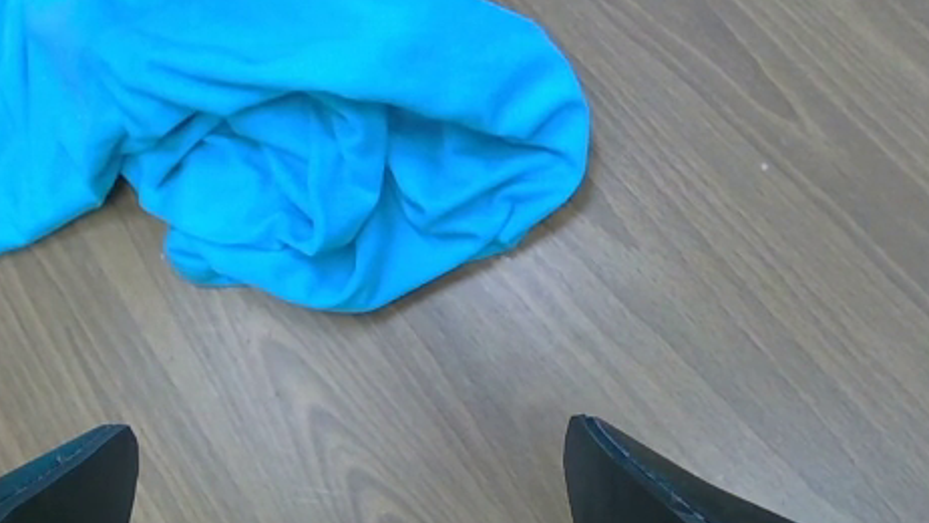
Question: How far ahead of the fingertips is the cloth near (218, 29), measured along the gripper's pointing direction? (Unit: cm)
Answer: 17.2 cm along the approach axis.

Question: Is the gripper pointing at the cloth tightly enough, meaning within 2.6 cm? (yes/no)
Answer: No.

